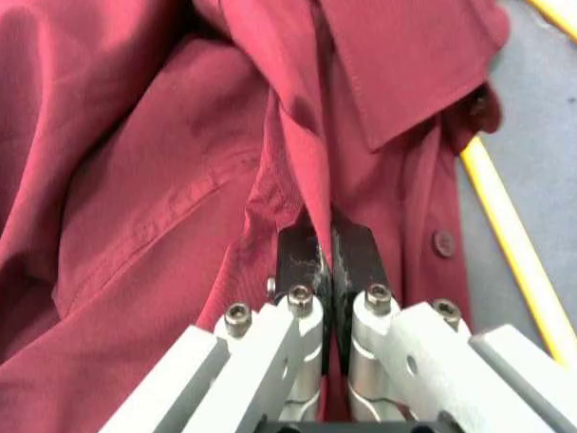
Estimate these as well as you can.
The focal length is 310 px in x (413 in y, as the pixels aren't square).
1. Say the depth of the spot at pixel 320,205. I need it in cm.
I'd estimate 12.2 centimetres.
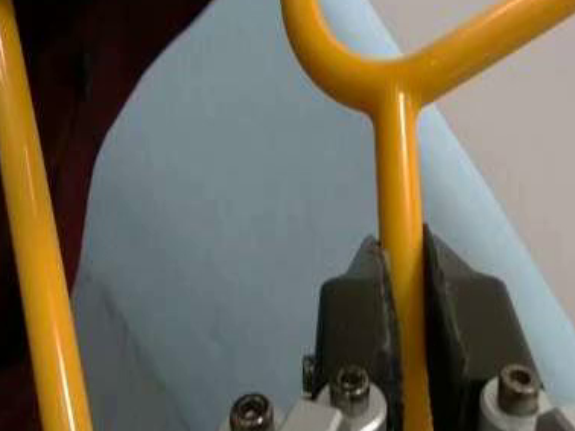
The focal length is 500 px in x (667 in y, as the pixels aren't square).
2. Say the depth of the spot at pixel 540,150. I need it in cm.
I'd estimate 54.9 centimetres.
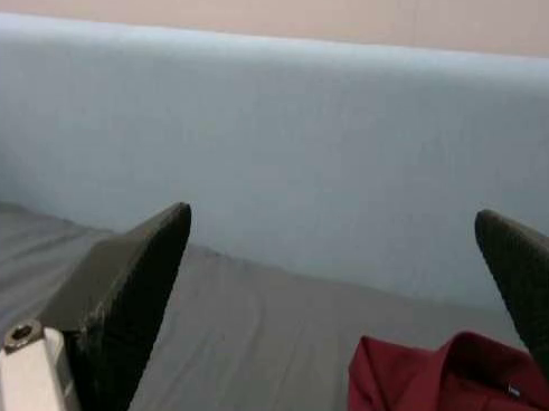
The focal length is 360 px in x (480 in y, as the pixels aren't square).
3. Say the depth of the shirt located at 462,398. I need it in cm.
I'd estimate 36.5 centimetres.
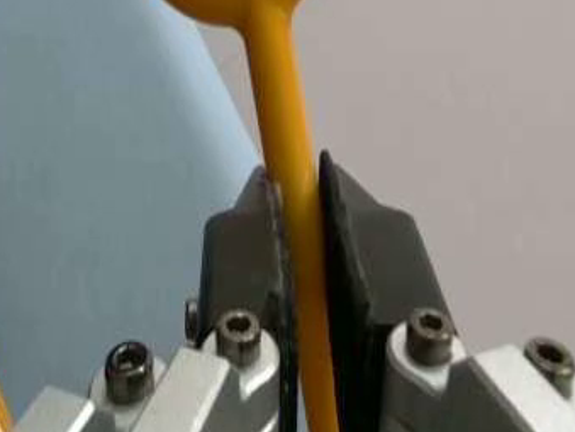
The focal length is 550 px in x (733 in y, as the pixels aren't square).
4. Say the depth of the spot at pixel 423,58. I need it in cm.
I'd estimate 65.1 centimetres.
